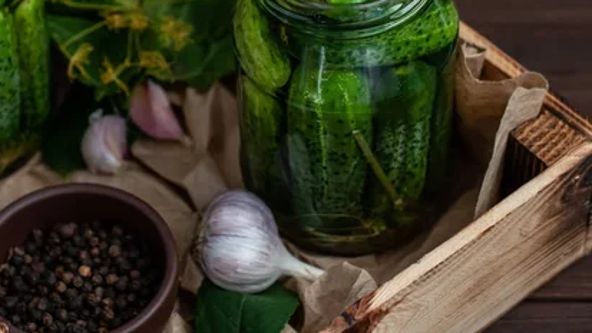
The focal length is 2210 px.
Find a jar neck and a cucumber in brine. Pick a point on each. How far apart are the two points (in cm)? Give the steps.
Jar neck: pixel (343, 12), depth ≈ 100.3 cm
Cucumber in brine: pixel (328, 144), depth ≈ 106.4 cm
Difference in the image plane ≈ 6.3 cm
Depth difference = 106.4 − 100.3 = 6.1 cm
Straight-line distance = √(difference in the image plane² + depth difference²) = √(6.3² + 6.1²) = 8.8 cm
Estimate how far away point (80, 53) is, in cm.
119.8
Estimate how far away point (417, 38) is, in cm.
103.6
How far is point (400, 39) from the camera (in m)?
1.031
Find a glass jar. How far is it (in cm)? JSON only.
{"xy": [347, 101], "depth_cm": 104.3}
